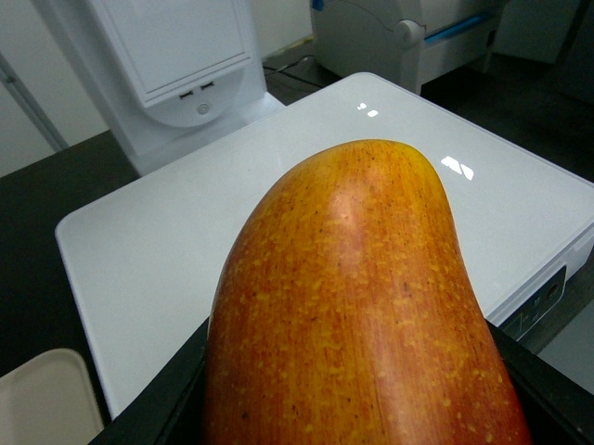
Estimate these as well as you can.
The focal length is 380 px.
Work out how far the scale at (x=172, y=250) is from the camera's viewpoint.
28.3 centimetres.
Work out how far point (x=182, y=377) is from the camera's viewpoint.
7.1 centimetres.
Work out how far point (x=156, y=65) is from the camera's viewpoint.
33.3 centimetres.
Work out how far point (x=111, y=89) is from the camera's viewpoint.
35.5 centimetres.
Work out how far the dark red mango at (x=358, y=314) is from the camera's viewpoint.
6.2 centimetres.
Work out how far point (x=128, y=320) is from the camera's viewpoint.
24.7 centimetres.
